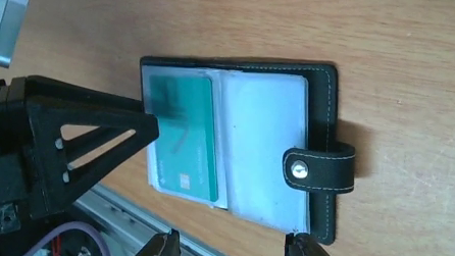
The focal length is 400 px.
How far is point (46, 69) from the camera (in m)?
0.399
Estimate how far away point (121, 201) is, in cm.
36.5
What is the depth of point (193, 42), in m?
0.267
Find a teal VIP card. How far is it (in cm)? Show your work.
Position in the image: (182, 99)
Edges: (180, 76), (185, 194)
Size in the image = √((185 − 180)² + (194 − 76)²) = 118 px
Actual size ≈ 8.4 cm
Depth = focal length × actual size ÷ size in the image = 400 × 8.4 ÷ 118 = 28.5 cm
